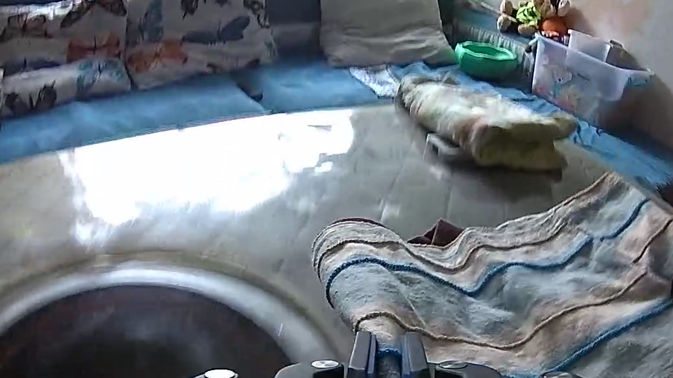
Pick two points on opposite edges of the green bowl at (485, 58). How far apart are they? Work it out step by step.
Actual size ≈ 25.4 cm
Edge pixels: (454, 51), (514, 70)
Size in pixels = sqrt((514 - 454)^2 + (70 - 51)^2) = 63 px
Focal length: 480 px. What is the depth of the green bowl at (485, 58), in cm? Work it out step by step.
Depth = focal length * actual size / size in pixels = 480 * 25.4 / 63 = 193.5 cm
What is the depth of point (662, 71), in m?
1.559
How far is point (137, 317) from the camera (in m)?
0.275
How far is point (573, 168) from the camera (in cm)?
56.0
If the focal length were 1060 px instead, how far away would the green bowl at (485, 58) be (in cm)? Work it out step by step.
Depth = focal length * actual size / size in pixels = 1060 * 25.4 / 63 = 427.4 cm
